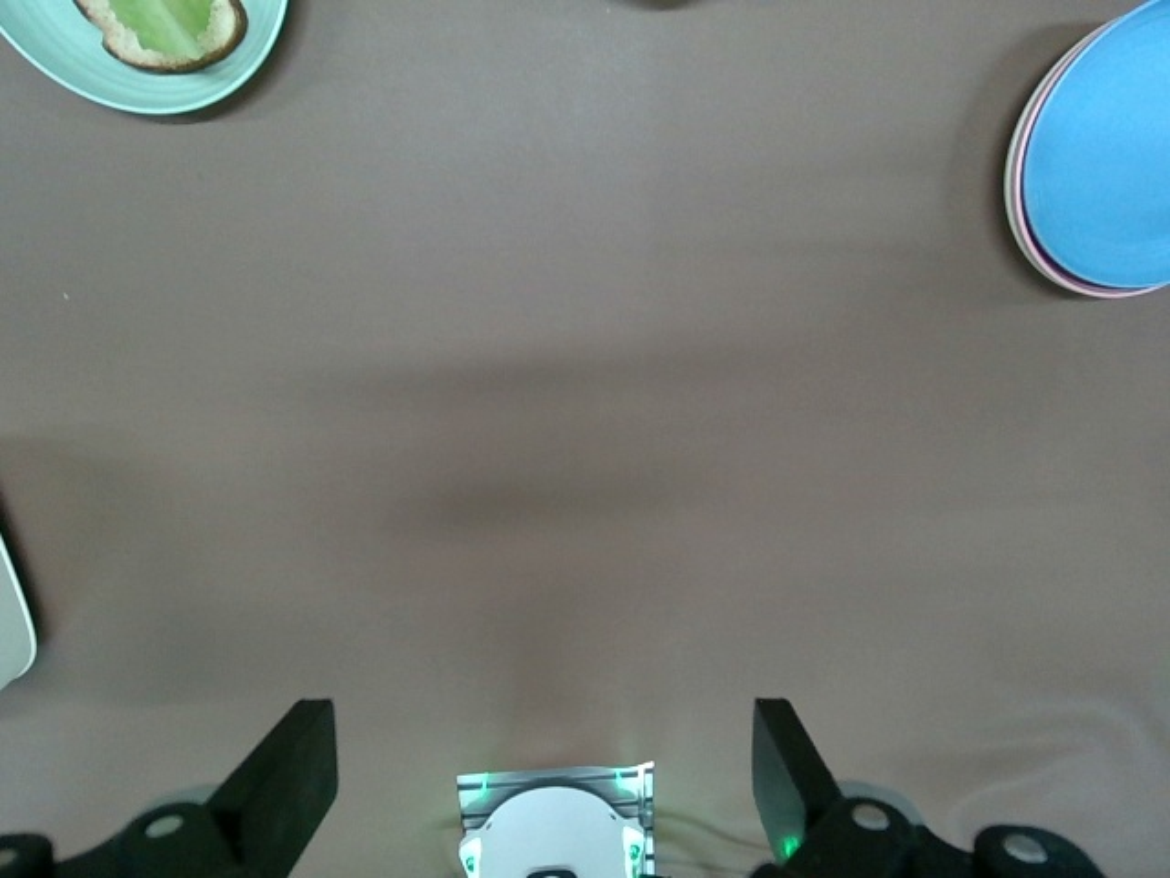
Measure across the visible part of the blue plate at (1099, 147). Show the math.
True span ≈ 17.0 cm
Opposite edges: (1095, 41), (1095, 282)
Apparent span = 282 - 41 = 241 px
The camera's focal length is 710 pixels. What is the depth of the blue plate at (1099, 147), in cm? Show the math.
Depth = focal length × true span / apparent span = 710 × 17.0 / 241 = 50.1 cm
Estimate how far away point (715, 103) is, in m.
0.506
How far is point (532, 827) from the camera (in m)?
0.664
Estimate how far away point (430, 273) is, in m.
0.532
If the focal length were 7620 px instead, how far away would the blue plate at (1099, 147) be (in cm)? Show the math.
Depth = focal length × true span / apparent span = 7620 × 17.0 / 241 = 537.5 cm
